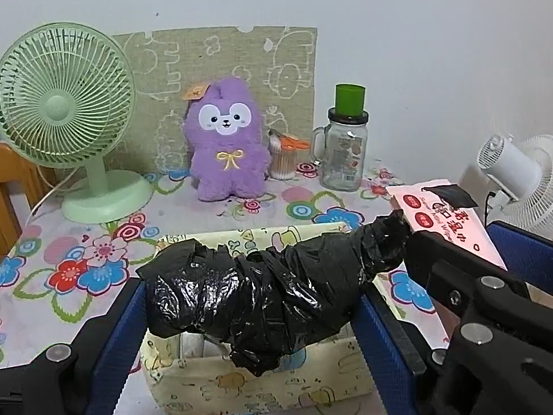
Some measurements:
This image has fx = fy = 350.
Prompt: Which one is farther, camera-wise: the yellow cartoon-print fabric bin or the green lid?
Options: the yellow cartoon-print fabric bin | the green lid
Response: the green lid

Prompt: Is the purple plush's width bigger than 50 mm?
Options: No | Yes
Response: Yes

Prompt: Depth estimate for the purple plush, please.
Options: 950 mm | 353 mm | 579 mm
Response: 579 mm

